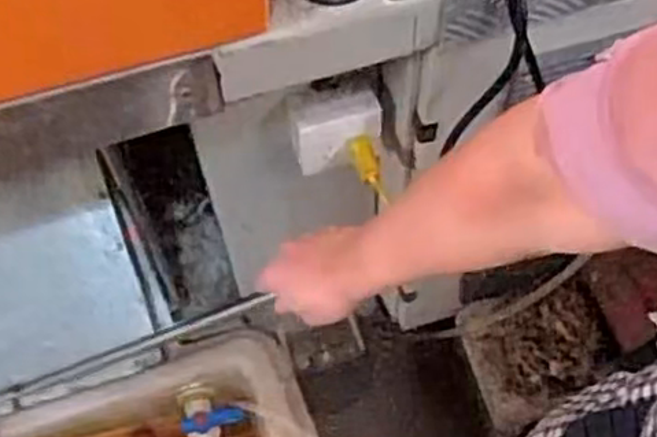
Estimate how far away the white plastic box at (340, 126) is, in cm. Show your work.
Edges: (291, 143), (380, 110)
Real size ≈ 9.6 cm
Size in the image = √((380 - 291)² + (143 - 110)²) = 95 px
Focal length ≈ 910 px
Depth = focal length · real size / size in the image = 910 · 9.6 / 95 = 92.0 cm
